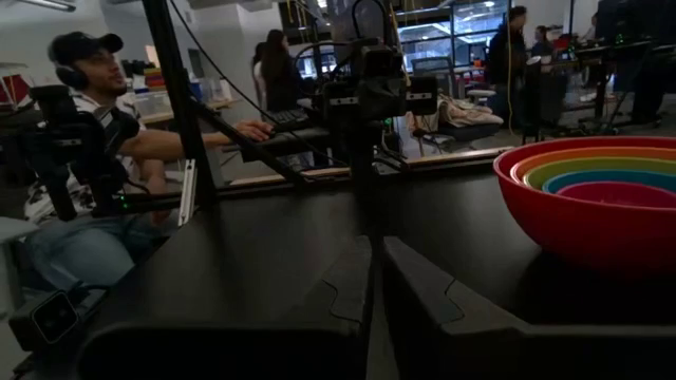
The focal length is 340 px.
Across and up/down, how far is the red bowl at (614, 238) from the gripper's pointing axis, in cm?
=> right: 22.2 centimetres, down: 8.3 centimetres
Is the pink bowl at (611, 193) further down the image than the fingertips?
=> no
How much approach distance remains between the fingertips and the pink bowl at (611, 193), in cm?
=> 29.0 centimetres
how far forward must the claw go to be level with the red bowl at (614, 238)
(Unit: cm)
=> 16.2 centimetres
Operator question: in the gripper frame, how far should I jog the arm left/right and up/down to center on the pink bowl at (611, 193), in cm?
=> right: 31.6 centimetres, down: 9.2 centimetres
